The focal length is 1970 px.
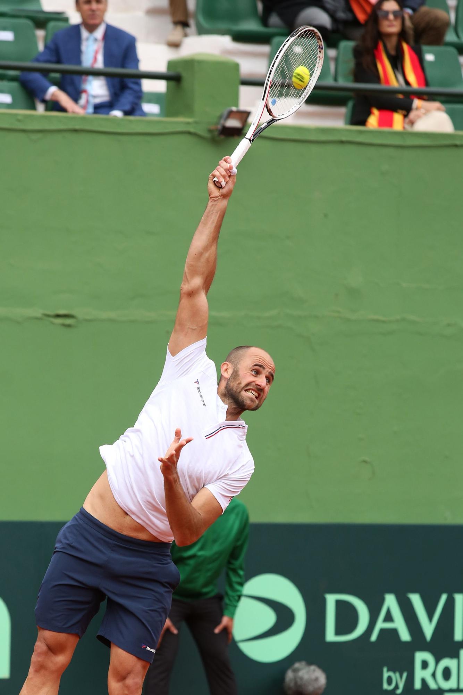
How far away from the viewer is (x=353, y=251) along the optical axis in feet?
41.9

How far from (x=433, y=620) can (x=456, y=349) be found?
1.77m

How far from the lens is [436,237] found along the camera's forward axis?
13023 mm

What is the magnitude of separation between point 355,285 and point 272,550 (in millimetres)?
1802

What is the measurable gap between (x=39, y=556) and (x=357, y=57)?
488 cm

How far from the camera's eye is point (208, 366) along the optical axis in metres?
8.70

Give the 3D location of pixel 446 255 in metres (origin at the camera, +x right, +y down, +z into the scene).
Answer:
(1.42, -0.61, 13.04)

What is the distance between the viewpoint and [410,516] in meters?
12.8

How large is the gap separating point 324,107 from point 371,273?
15.4 feet

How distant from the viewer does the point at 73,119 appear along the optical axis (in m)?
11.9

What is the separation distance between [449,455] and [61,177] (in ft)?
10.3

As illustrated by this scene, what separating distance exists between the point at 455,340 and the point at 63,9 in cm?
665

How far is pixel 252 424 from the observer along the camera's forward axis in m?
12.3

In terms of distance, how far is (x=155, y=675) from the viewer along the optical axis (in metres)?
11.3

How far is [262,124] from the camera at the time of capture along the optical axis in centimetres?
1051

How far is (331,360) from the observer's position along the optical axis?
41.3ft

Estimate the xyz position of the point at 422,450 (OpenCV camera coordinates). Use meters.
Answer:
(1.24, 0.67, 12.81)

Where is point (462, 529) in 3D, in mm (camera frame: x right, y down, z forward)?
(1502, 1181, 12852)
